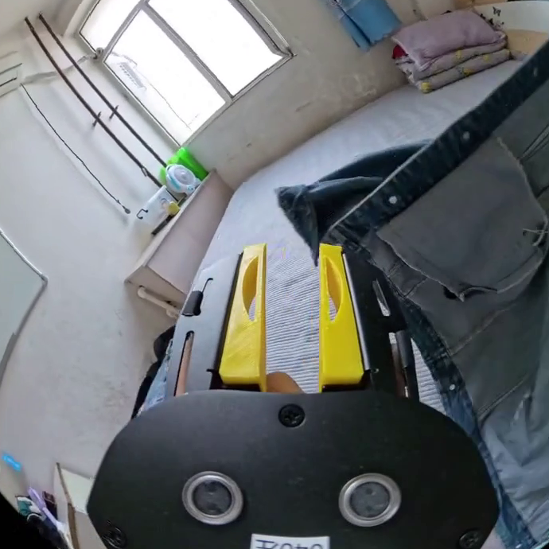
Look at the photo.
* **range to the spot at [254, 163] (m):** 1.80
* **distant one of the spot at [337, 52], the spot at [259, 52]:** spot at [259, 52]
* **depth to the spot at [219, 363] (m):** 0.07
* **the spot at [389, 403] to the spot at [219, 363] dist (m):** 0.05
